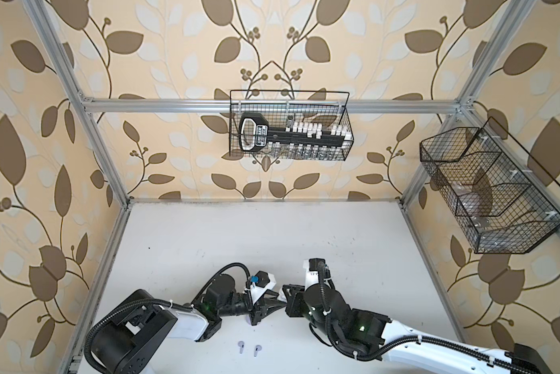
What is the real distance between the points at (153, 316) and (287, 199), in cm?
85.7
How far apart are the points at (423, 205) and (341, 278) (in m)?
0.487
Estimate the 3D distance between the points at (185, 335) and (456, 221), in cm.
71.6
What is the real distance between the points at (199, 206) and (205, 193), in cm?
6.6
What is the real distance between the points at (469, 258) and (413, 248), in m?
0.184
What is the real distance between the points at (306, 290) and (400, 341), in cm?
18.5
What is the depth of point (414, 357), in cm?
50.0
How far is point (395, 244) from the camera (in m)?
1.094
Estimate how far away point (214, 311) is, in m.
0.713
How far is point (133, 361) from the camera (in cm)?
45.3
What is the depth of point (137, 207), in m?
1.225
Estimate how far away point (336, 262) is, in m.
1.049
